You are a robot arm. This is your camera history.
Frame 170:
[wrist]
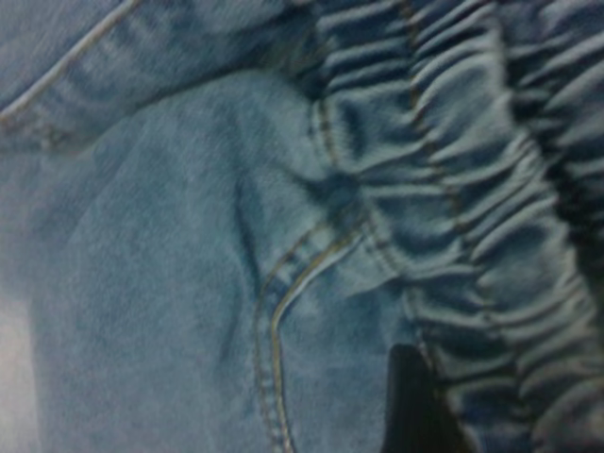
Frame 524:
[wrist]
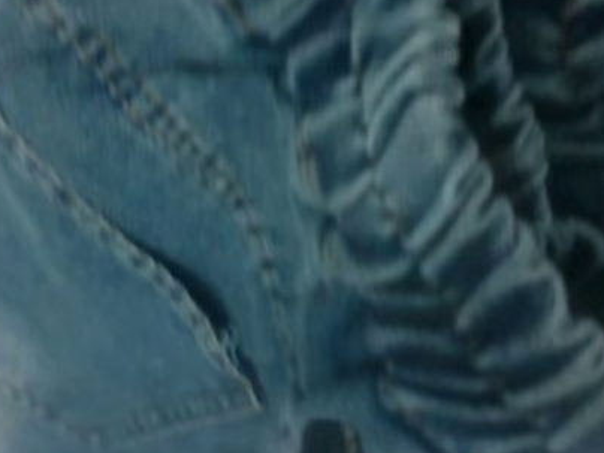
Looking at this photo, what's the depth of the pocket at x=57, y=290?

26.9cm

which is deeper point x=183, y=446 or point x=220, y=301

point x=183, y=446

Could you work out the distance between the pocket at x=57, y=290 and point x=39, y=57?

8.5cm

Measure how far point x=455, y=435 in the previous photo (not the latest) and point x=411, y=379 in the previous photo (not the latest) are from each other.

1.9cm

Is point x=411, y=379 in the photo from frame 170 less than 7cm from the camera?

nope

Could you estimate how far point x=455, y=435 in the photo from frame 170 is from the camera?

8.8cm

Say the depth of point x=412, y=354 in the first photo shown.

11.9cm

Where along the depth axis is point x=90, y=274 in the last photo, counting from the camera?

25.5cm

